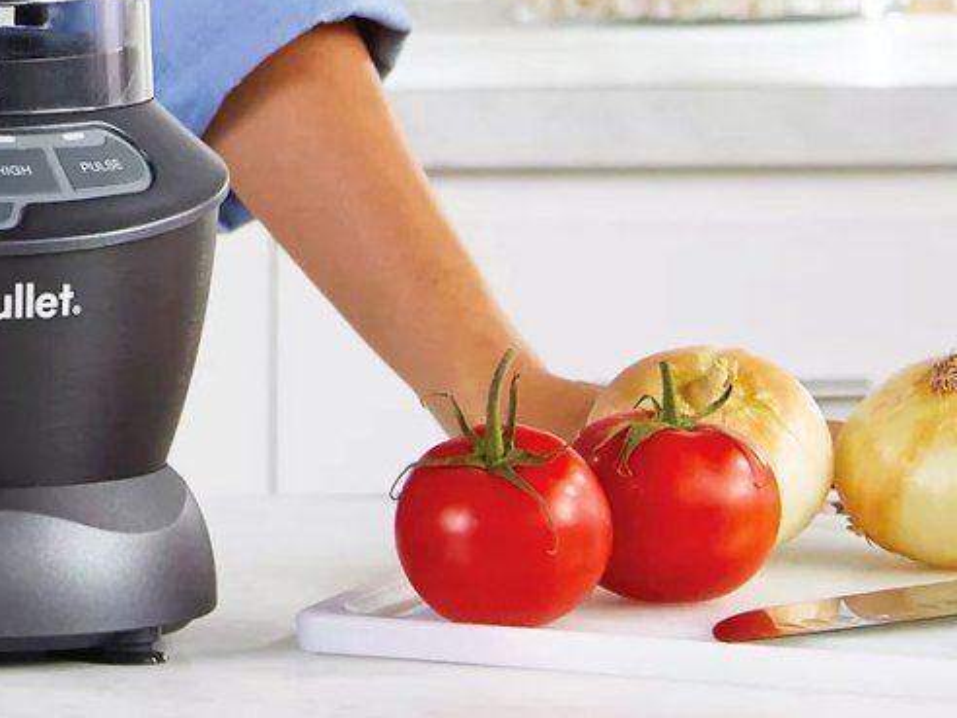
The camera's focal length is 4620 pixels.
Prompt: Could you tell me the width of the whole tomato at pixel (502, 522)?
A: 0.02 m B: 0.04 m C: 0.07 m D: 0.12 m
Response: C: 0.07 m

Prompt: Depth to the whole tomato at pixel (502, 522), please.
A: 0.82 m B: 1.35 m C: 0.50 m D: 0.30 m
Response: B: 1.35 m

